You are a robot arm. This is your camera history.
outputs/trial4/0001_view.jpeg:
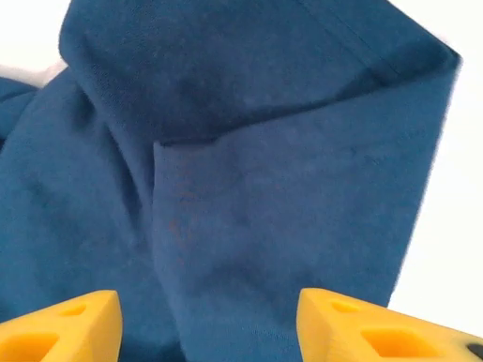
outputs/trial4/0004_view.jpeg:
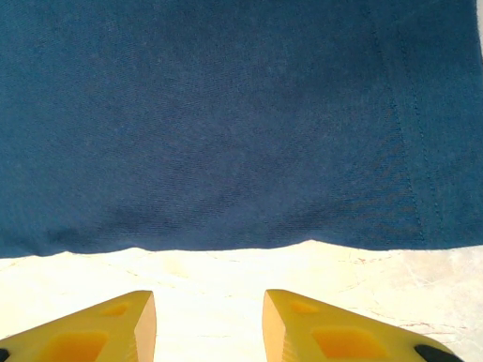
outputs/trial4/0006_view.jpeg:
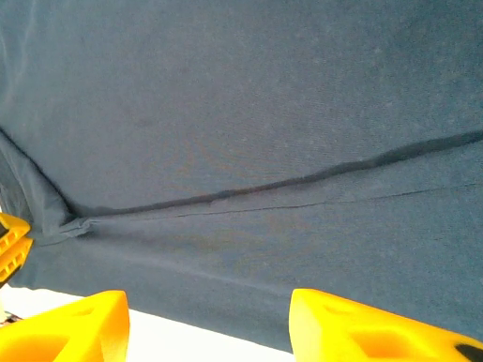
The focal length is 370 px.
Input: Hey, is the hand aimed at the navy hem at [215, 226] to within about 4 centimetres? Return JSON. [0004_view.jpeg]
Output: {"value": true}
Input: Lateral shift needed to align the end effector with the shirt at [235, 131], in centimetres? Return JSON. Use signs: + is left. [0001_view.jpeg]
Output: {"left_cm": -1.3}
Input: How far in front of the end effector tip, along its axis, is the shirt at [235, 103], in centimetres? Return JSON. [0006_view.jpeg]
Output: {"value_cm": 13.6}
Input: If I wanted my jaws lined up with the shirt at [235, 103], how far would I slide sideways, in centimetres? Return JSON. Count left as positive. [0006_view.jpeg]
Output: {"left_cm": -1.6}
